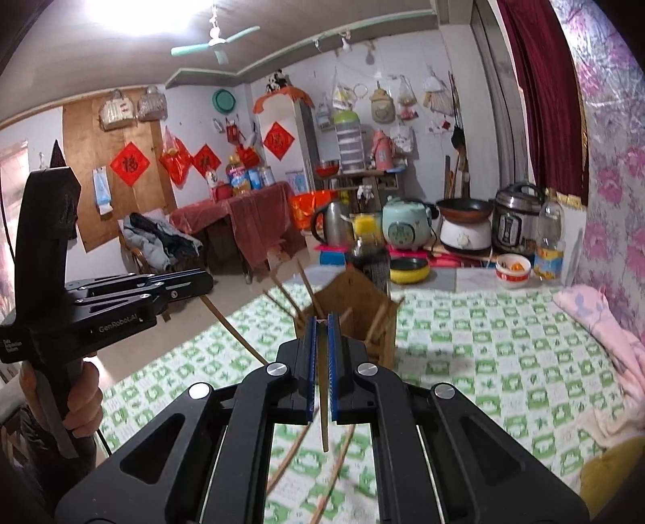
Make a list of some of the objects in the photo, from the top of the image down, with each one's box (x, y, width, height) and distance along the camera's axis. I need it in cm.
pink thermos: [372, 129, 22, 42], 200.4 cm
pink cloth: [169, 181, 137, 87], 203.0 cm
silver pressure cooker: [492, 182, 53, 76], 70.9 cm
frying pan: [436, 198, 57, 26], 79.2 cm
stainless steel kettle: [310, 200, 44, 48], 120.7 cm
soy sauce bottle: [345, 215, 45, 80], 37.4 cm
red white bowl: [495, 254, 36, 35], 56.3 cm
yellow round container: [390, 257, 40, 28], 75.3 cm

